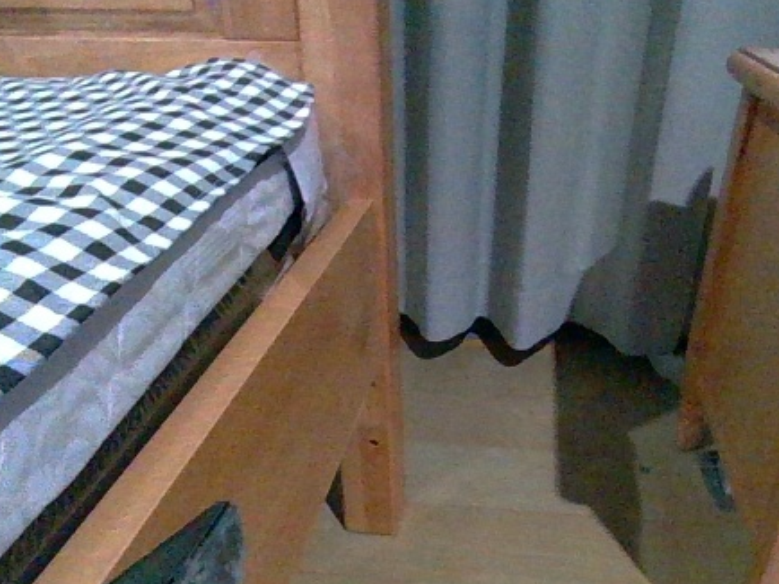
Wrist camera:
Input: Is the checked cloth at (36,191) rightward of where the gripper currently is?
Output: nope
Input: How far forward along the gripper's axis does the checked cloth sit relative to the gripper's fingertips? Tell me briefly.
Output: The checked cloth is 22.7 centimetres ahead.
